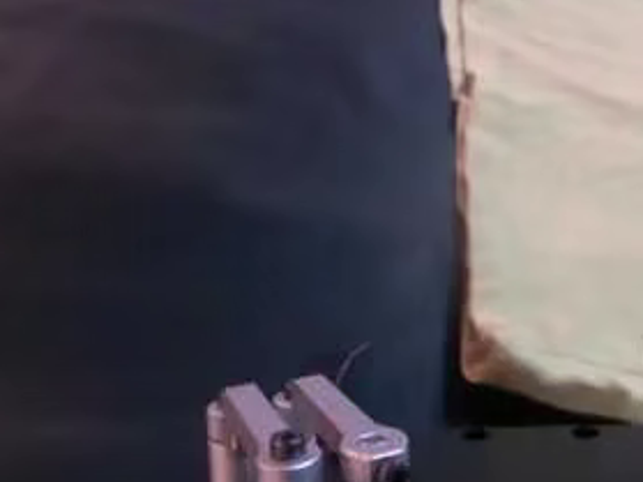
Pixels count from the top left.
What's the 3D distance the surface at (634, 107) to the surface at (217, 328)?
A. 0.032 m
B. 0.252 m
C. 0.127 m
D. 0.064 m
B

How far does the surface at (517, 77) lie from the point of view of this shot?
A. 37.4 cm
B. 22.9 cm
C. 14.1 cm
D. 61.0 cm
A

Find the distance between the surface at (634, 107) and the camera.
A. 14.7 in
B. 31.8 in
A

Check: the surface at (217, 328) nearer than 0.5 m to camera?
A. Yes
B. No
A

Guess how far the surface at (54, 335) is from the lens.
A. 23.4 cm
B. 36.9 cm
A

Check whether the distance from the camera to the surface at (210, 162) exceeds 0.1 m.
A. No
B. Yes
B

